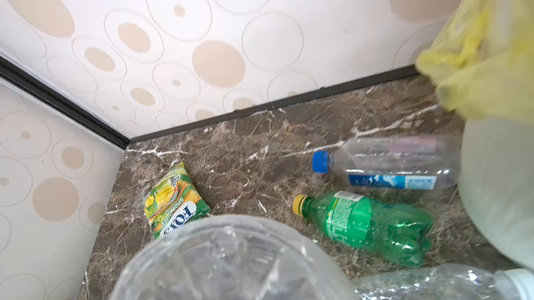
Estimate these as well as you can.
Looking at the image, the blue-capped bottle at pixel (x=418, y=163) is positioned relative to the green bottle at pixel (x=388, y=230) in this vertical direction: up.
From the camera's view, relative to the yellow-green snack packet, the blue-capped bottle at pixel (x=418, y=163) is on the right.
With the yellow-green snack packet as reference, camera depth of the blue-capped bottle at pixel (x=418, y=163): closer.
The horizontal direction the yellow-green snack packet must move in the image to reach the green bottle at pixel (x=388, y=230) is right.
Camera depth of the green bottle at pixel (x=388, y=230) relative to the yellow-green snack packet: closer.
